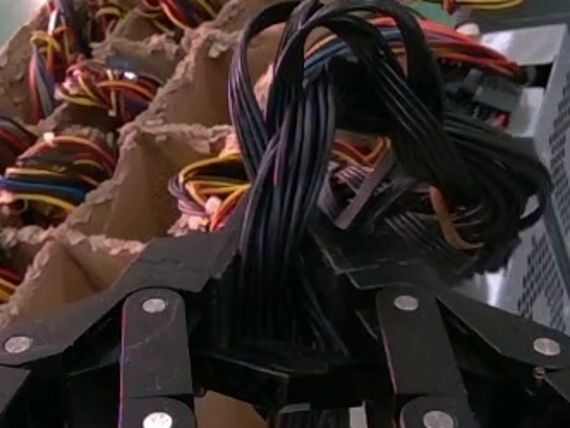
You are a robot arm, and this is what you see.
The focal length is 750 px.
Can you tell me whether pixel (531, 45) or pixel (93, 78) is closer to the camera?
Closer: pixel (531, 45)

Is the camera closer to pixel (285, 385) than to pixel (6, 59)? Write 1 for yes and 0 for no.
1

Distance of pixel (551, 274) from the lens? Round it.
Pixel (551, 274) sits about 39 centimeters away.

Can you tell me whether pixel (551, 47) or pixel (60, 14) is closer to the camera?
Pixel (551, 47) is closer.

